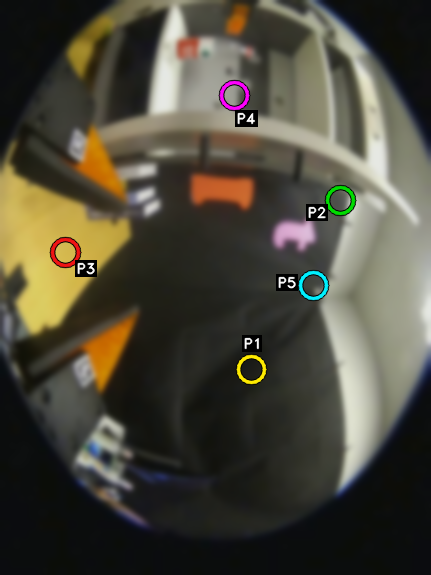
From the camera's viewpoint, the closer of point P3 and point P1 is point P3.
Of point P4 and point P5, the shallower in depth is point P4.
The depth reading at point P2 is 80.2 cm.
